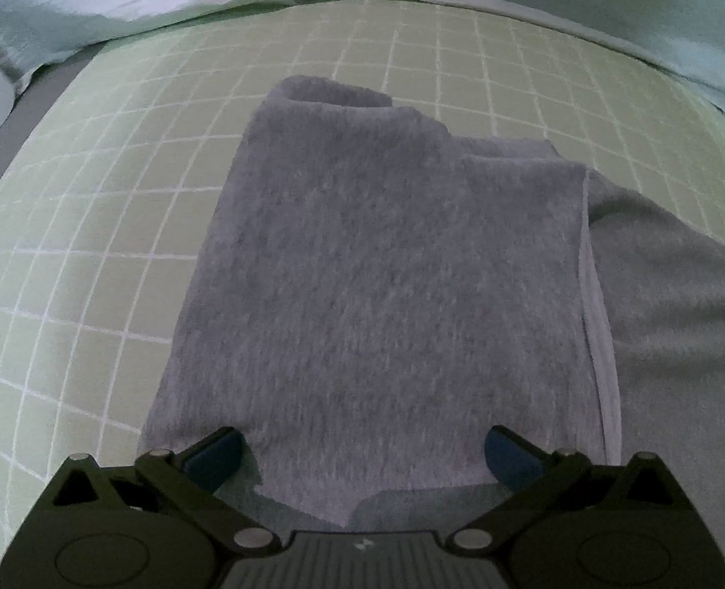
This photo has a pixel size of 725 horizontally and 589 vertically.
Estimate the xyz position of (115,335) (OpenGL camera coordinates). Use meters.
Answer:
(-0.134, -0.019, -0.169)

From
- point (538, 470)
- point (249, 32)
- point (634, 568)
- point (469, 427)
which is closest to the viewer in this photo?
point (634, 568)

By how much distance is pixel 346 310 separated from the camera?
0.483 feet

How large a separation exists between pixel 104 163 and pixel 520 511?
32.9 centimetres

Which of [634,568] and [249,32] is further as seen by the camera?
[249,32]

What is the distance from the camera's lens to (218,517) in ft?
0.20

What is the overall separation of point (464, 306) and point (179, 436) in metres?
0.13

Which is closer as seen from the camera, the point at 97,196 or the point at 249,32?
the point at 97,196

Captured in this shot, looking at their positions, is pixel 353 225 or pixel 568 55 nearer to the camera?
pixel 353 225

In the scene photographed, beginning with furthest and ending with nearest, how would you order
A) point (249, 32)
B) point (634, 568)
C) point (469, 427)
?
point (249, 32), point (469, 427), point (634, 568)

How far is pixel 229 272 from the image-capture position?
0.15 meters

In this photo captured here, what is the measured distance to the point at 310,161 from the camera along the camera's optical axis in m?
0.17

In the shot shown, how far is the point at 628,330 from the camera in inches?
5.78

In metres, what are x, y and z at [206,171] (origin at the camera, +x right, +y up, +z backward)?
(-0.098, 0.080, -0.213)

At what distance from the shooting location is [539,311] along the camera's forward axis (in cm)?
15.1

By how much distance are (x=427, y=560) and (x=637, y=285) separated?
0.18m

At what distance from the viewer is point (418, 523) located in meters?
0.12

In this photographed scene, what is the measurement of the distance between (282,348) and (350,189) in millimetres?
77

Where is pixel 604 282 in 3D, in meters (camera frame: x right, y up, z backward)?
(0.122, 0.009, -0.160)

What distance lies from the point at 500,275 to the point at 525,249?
0.075ft

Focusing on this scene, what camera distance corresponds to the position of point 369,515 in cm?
11.9

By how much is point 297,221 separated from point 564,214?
134 millimetres

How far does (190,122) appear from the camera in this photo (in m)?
0.24
